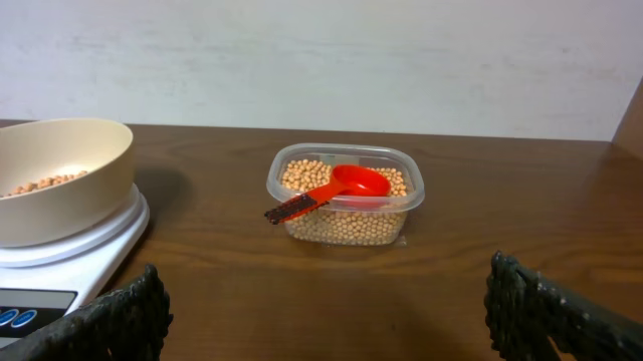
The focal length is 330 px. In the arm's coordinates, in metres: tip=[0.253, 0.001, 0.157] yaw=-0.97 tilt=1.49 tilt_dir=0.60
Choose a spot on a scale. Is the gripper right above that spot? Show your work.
Scale: at (56, 272)
Where the gripper would land: below the image
Offset right in the image ≈ -0.223 m
Offset up in the image ≈ 0.136 m
Image right, in the arm's axes = (cos(yaw), sin(yaw)) = (cos(-0.97), sin(-0.97)) = (0.565, -0.825)
Image up, in the arm's axes = (-sin(yaw), cos(yaw)) = (0.825, 0.565)
Move = offset right × image right + offset up × image up = -0.223 × (0.565, -0.825) + 0.136 × (0.825, 0.565) = (-0.014, 0.261) m
Goal = tip + move = (0.253, 0.001) + (-0.014, 0.261) = (0.239, 0.262) m
Distance to move = √((-0.014)² + 0.261²) = 0.261 m
Lined up (within 0.02 m)? 0.261 ≥ 0.02, so no
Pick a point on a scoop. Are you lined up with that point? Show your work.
Scoop: at (356, 181)
Where the gripper would land: below the image
Offset right in the image ≈ 0.040 m
Offset up in the image ≈ 0.241 m
Image right, in the arm's axes = (cos(yaw), sin(yaw)) = (cos(-0.97), sin(-0.97)) = (0.565, -0.825)
Image up, in the arm's axes = (-sin(yaw), cos(yaw)) = (0.825, 0.565)
Move = offset right × image right + offset up × image up = 0.040 × (0.565, -0.825) + 0.241 × (0.825, 0.565) = (0.221, 0.103) m
Goal = tip + move = (0.253, 0.001) + (0.221, 0.103) = (0.474, 0.104) m
Distance to move = √(0.221² + 0.103²) = 0.244 m
Lined up (within 0.02 m)? 0.244 ≥ 0.02, so no
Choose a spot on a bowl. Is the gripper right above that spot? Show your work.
Bowl: at (50, 148)
Where the gripper would land: below the image
Offset right in the image ≈ -0.302 m
Offset up in the image ≈ 0.264 m
Image right, in the arm's axes = (cos(yaw), sin(yaw)) = (cos(-0.97), sin(-0.97)) = (0.565, -0.825)
Image up, in the arm's axes = (-sin(yaw), cos(yaw)) = (0.825, 0.565)
Move = offset right × image right + offset up × image up = -0.302 × (0.565, -0.825) + 0.264 × (0.825, 0.565) = (0.047, 0.398) m
Goal = tip + move = (0.253, 0.001) + (0.047, 0.398) = (0.300, 0.399) m
Distance to move = √(0.047² + 0.398²) = 0.401 m
Lined up (within 0.02 m)? 0.401 ≥ 0.02, so no
